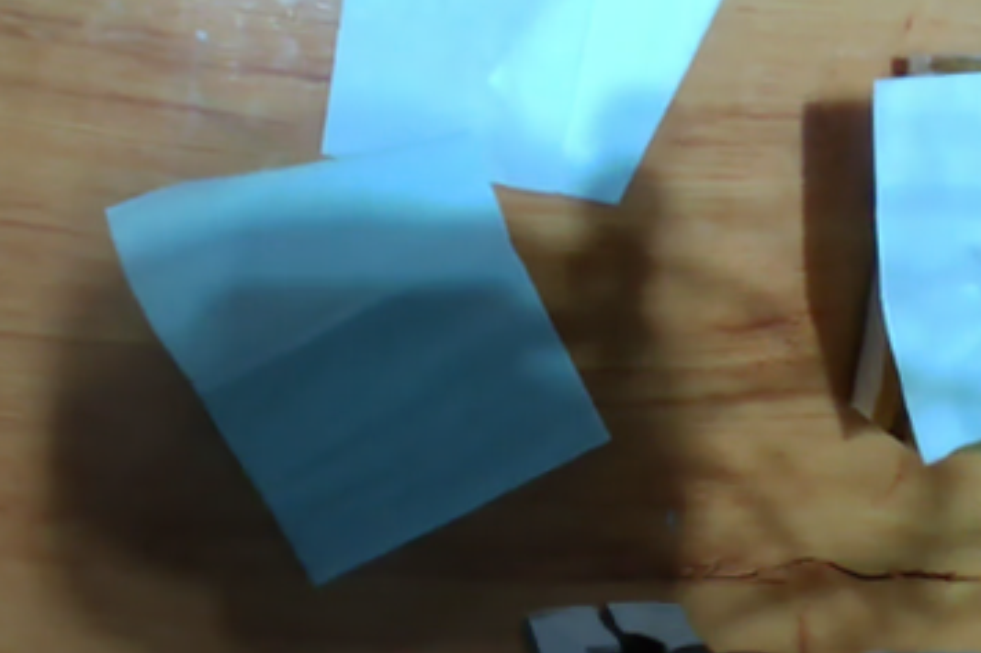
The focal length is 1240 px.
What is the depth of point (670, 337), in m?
0.426
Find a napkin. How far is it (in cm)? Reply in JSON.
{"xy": [326, 276], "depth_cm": 40.9}
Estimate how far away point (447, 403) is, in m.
0.425
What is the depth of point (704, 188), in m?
0.413
